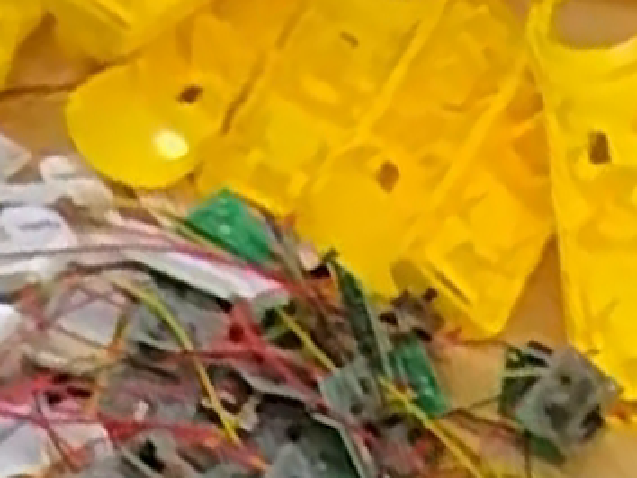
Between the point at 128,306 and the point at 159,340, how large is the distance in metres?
0.030

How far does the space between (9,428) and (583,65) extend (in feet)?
0.744

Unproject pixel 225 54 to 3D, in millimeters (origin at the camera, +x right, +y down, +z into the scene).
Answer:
(-31, -63, 506)

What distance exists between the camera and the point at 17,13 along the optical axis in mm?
530

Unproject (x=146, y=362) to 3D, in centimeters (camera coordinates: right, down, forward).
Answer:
(-4.5, 3.2, 38.2)

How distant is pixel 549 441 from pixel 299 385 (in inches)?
3.12

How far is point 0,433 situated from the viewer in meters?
0.376

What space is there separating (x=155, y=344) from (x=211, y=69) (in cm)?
14.8

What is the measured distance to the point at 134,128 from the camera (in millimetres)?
511

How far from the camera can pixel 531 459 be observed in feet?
1.369

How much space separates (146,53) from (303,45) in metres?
0.057

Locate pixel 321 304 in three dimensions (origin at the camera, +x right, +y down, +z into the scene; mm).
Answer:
(1, 20, 432)

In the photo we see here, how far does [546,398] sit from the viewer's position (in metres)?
0.392

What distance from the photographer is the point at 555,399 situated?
0.391 m

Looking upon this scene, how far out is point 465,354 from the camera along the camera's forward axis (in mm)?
432

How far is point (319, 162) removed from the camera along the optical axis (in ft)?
1.547

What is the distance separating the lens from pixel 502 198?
0.470 meters
